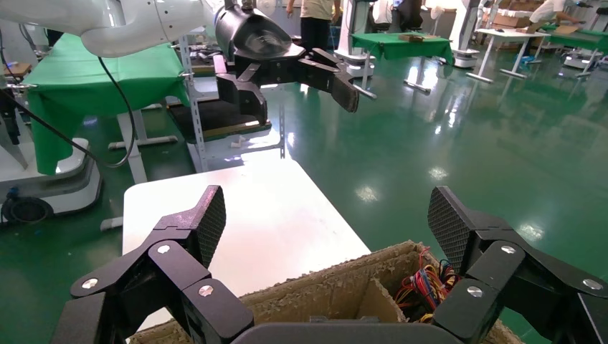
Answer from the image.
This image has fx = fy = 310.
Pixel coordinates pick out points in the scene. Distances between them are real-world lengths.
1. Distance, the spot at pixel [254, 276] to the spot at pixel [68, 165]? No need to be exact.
150 centimeters.
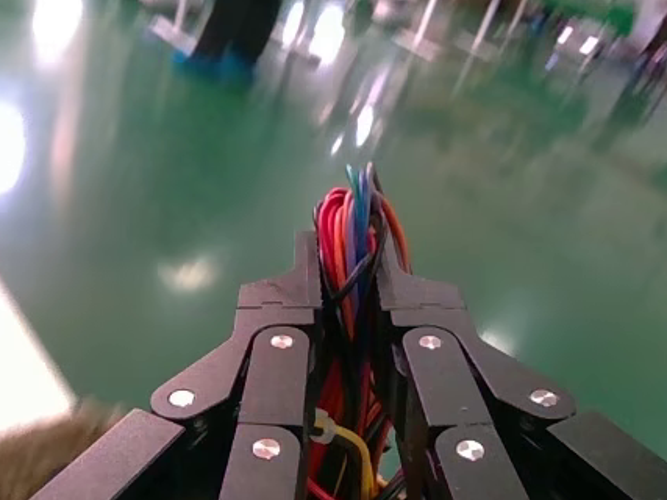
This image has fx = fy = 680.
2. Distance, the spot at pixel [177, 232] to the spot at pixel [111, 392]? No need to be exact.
69 centimeters.
